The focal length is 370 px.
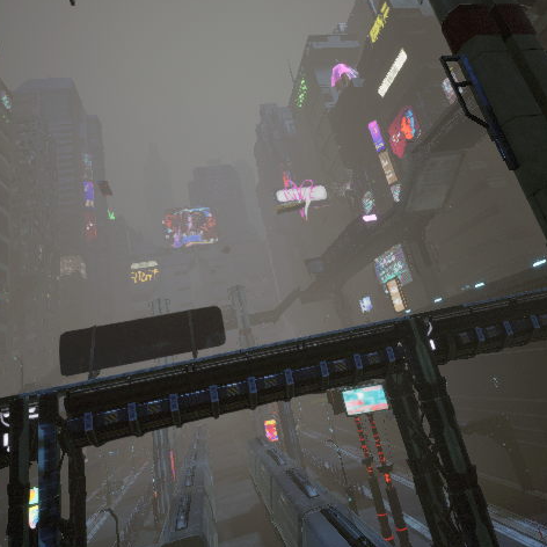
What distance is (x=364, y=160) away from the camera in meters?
64.5

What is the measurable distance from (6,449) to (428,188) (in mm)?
36658

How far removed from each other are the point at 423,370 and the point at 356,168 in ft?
196

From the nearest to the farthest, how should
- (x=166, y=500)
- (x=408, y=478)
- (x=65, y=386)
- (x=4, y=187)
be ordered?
(x=65, y=386) → (x=408, y=478) → (x=166, y=500) → (x=4, y=187)

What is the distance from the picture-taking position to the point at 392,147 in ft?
168

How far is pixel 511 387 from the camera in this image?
2769 centimetres

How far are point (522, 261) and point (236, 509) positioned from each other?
3846 centimetres

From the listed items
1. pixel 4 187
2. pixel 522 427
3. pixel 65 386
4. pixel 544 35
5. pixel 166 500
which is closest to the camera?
pixel 65 386

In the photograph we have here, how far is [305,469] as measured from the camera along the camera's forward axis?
4120 cm

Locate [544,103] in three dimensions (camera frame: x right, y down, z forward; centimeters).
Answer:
(670, -423, 905)

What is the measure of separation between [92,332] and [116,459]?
219 ft

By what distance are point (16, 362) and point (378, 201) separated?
267 feet

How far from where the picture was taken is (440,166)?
34853 millimetres

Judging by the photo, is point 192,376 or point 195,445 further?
point 195,445

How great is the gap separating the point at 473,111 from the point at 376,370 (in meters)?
23.2

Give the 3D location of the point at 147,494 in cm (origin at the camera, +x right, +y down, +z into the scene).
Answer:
(-1513, 2621, 4636)

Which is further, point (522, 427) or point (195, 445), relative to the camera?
point (195, 445)

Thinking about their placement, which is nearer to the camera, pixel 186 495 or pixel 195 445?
pixel 186 495

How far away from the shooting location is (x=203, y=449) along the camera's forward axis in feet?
152

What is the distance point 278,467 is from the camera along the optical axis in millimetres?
32735

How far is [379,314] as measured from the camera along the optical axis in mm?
76930

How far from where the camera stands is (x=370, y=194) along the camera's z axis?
5956 centimetres

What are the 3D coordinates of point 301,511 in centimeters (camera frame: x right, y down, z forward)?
(149, 1262, 2099)
